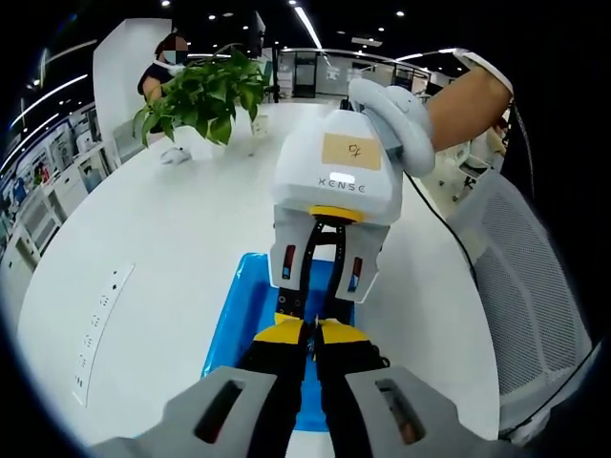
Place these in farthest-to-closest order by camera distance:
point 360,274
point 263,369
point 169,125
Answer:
1. point 169,125
2. point 360,274
3. point 263,369

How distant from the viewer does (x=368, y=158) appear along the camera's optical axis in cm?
7.8

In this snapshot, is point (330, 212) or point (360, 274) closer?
point (330, 212)

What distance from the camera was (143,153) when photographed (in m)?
0.671

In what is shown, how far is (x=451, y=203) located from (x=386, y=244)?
6.714 ft

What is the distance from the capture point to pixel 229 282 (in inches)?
9.63

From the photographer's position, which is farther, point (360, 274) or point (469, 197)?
point (469, 197)

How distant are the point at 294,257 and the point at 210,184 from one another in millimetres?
375

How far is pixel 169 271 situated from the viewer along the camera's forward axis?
0.246 metres

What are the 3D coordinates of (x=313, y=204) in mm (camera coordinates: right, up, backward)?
(2, 12, -89)

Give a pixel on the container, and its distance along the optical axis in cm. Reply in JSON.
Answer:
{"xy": [234, 325], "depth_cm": 17.6}

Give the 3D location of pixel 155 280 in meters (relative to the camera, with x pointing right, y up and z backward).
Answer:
(-0.231, -0.074, -0.231)

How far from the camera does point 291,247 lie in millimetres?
150

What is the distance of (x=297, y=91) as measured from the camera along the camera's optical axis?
4969mm

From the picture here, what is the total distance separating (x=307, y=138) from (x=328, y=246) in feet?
0.753

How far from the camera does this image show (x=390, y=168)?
81 millimetres

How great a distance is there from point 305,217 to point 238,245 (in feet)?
0.612

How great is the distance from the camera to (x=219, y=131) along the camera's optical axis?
0.420 meters
